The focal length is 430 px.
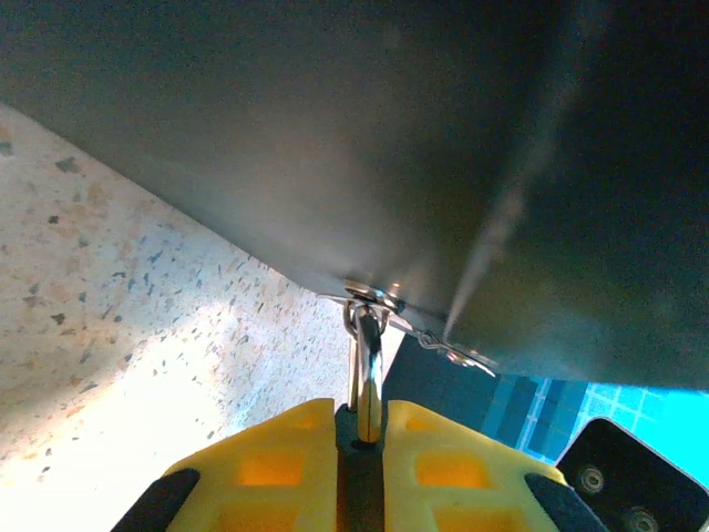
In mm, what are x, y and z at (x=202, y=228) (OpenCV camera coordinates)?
(-35, -8, 100)

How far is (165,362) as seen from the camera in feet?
0.350

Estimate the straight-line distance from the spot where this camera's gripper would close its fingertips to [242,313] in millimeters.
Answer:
59

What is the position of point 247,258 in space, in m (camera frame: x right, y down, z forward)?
(-0.031, -0.002, 0.124)

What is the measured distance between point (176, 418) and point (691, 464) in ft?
2.619

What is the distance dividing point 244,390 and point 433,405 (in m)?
0.609

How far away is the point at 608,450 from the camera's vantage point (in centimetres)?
14.9

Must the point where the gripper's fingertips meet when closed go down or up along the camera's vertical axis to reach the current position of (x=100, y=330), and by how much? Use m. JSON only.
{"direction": "up", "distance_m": 0.022}

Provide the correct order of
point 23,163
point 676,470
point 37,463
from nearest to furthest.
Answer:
point 23,163, point 37,463, point 676,470

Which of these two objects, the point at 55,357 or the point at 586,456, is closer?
the point at 55,357

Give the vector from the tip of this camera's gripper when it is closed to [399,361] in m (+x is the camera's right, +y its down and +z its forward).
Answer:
(0.076, 0.132, 0.650)

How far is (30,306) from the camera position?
6.7 centimetres

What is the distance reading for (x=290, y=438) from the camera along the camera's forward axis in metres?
0.073

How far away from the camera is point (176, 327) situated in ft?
0.345

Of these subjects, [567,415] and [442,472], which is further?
[567,415]

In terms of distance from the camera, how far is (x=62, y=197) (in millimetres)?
65

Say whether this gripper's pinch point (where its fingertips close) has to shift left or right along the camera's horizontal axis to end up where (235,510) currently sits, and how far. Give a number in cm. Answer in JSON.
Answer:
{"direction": "left", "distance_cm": 1.7}

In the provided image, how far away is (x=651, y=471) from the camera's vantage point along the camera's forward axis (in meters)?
0.138

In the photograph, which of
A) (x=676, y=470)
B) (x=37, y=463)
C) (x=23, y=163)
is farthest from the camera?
(x=676, y=470)

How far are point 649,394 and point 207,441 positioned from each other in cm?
75.0

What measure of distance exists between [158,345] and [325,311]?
12.4 cm

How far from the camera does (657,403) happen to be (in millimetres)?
667

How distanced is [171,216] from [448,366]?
69.5 cm

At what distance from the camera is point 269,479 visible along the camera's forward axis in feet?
0.226

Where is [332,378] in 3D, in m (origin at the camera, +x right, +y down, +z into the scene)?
(-0.015, 0.079, 0.304)

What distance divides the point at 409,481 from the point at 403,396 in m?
0.698

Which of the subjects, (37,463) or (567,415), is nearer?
(37,463)
